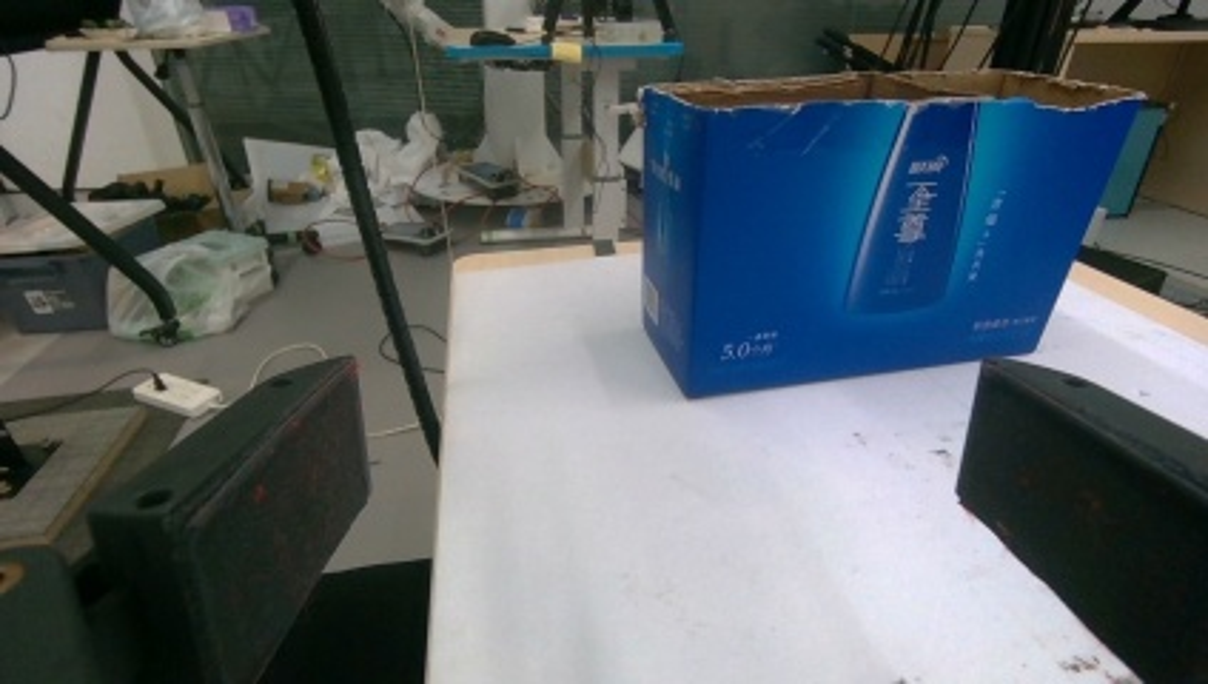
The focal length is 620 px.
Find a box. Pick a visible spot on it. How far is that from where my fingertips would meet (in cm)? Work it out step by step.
Where the fingertips would meet: at (651, 388), depth ≈ 11.2 cm
Box: at (870, 200), depth ≈ 34.0 cm
Forward = object depth - fingertip depth = 34.0 - 11.2 = 22.8 cm
Right of the fingertips ≈ 13.9 cm
Down from the fingertips ≈ -8.7 cm
Total distance = sqrt(forward^2 + right^2 + down^2) = sqrt(22.8^2 + 13.9^2 + (-8.7)^2) = 28.1 cm
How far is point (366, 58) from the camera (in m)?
3.109
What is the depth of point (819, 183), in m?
0.330
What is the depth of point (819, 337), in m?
0.380
